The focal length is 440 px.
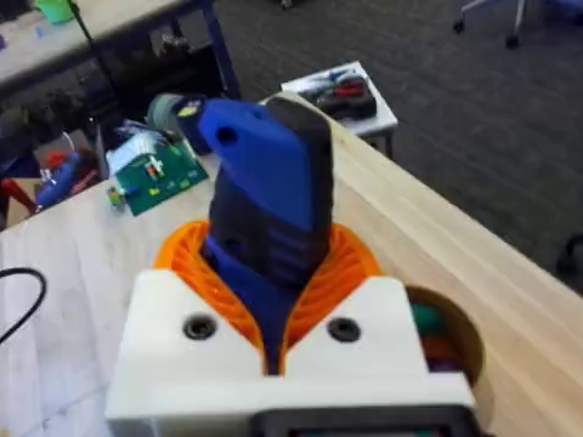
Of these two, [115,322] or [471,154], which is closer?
[115,322]

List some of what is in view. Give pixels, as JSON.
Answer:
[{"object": "screwdriver", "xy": [272, 194]}]

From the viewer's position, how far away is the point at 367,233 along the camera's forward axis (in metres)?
0.719

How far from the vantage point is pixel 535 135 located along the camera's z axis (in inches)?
89.98

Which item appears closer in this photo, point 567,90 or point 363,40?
point 567,90

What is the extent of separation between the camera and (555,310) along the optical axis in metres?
0.560

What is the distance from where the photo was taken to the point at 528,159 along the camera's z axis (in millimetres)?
2172

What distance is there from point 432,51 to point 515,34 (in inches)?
19.60

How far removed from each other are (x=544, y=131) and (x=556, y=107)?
22.8 cm

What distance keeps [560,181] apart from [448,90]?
96.4cm

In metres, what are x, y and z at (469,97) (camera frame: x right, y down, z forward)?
(1.023, -0.701, 2.640)

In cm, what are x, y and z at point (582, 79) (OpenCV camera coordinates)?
(158.5, -76.3, 253.9)

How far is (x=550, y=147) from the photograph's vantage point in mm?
2204

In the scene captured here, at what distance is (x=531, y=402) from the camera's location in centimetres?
48.8

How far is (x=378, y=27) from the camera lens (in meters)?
3.648

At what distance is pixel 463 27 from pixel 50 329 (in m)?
3.457

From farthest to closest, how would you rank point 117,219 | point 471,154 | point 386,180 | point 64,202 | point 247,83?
point 247,83 > point 471,154 > point 64,202 > point 117,219 > point 386,180

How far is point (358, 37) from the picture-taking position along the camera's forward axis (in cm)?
359.1
